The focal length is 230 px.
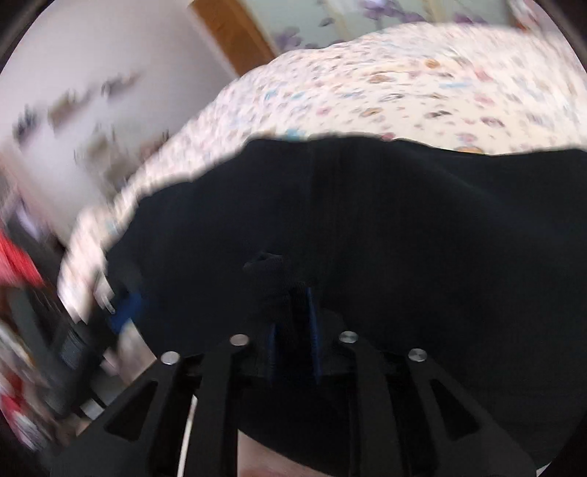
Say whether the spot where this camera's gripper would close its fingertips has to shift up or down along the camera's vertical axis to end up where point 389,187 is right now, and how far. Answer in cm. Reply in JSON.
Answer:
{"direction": "up", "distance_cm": 7.0}

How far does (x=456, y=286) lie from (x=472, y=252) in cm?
2.1

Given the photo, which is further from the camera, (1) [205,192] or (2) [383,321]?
(1) [205,192]

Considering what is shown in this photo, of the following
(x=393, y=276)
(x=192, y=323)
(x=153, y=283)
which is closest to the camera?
(x=393, y=276)

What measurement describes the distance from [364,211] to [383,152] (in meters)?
0.052

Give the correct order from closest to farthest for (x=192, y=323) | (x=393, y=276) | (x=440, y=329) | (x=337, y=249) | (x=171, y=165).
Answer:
(x=440, y=329), (x=393, y=276), (x=337, y=249), (x=192, y=323), (x=171, y=165)

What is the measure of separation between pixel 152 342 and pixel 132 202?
46.8cm

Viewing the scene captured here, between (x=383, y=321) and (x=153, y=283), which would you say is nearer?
(x=383, y=321)

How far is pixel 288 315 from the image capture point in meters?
0.100

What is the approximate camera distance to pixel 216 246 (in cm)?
19.2

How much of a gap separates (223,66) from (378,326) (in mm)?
3618

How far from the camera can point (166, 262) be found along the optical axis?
0.213 metres

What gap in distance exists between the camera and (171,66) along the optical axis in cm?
185.2

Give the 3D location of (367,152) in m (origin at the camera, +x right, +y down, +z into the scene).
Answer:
(0.055, -0.065, 0.155)

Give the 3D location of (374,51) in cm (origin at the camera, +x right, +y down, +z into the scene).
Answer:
(27.7, -64.8, 54.4)

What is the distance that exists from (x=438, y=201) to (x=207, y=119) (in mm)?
736

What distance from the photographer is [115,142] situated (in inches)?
56.41

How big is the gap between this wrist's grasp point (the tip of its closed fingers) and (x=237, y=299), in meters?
0.052

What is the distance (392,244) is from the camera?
121 mm

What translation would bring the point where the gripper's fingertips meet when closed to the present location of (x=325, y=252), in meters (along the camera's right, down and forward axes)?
(0.019, -0.028, 0.013)

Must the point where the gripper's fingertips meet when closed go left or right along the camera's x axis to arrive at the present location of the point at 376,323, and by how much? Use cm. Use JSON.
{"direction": "right", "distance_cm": 4.3}

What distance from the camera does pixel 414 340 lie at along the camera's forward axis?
0.311 ft

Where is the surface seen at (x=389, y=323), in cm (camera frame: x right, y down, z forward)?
(5.0, 4.3, 10.6)

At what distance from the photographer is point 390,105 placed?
9.69 inches

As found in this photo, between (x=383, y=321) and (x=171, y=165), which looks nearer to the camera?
(x=383, y=321)

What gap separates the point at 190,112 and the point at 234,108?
7.475 feet

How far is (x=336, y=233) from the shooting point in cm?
14.3
